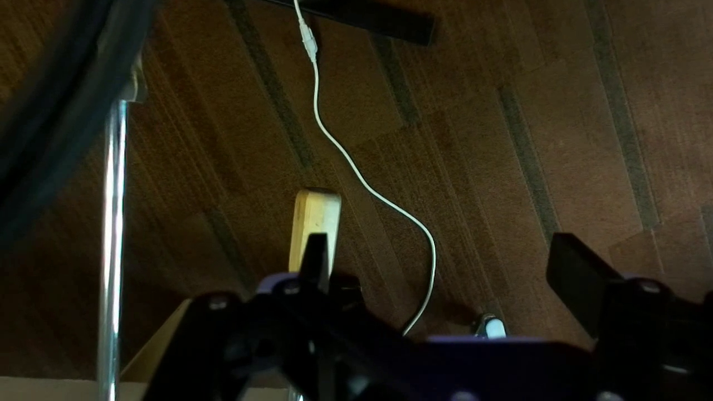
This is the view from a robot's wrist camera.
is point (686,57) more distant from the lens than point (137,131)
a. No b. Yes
b.
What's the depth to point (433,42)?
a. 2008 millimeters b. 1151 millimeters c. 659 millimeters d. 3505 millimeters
b.
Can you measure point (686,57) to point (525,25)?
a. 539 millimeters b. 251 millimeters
a.
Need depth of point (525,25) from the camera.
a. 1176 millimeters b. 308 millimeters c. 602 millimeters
a.
